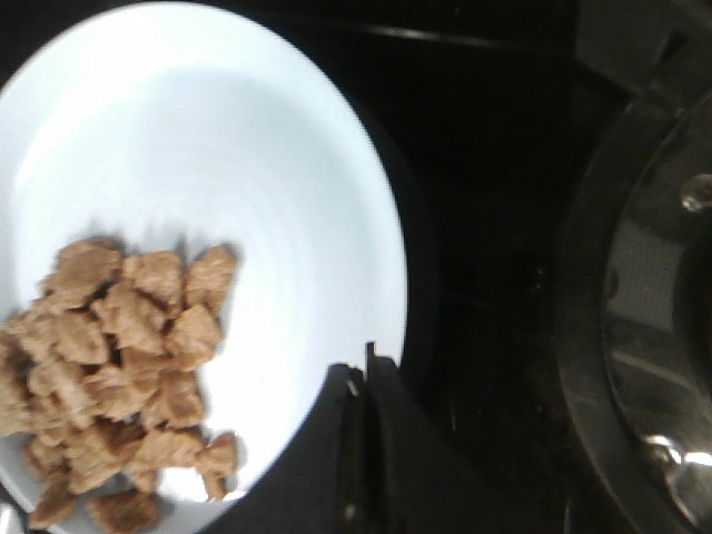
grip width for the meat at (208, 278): 0.015 metres.
